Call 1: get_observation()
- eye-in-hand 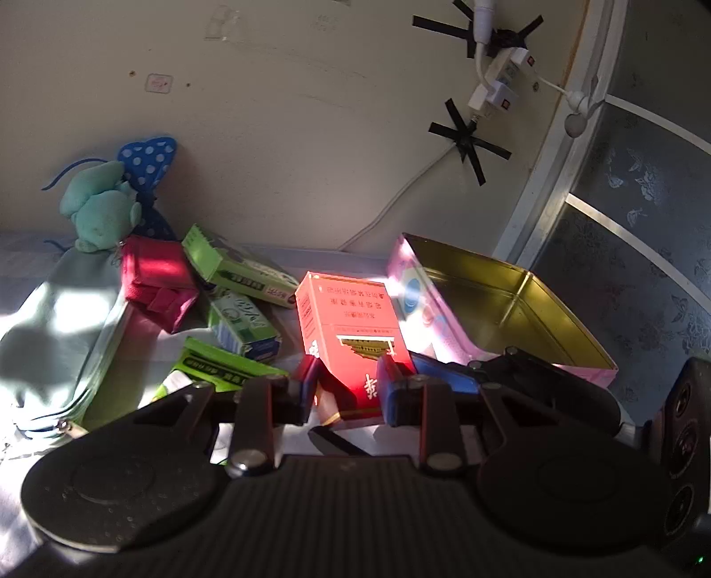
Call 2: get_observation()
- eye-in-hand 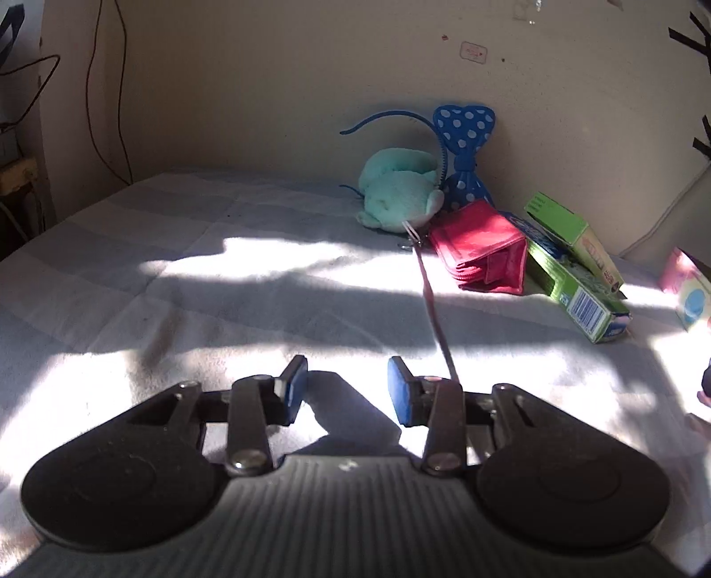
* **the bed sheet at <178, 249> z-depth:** 25 centimetres
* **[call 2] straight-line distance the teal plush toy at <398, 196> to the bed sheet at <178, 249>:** 20 centimetres
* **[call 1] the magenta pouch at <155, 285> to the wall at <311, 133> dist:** 31 centimetres
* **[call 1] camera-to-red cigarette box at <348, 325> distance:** 16 centimetres
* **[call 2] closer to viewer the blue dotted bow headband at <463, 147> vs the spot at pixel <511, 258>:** the spot at pixel <511, 258>
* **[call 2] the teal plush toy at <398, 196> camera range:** 30 centimetres
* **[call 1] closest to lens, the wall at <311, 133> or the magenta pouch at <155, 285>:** the magenta pouch
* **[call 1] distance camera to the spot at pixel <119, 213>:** 28 centimetres
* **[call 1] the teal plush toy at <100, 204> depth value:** 27 centimetres
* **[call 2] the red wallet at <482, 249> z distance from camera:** 24 centimetres
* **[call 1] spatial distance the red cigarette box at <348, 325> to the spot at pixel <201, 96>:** 36 centimetres
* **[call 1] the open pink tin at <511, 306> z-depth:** 60 centimetres
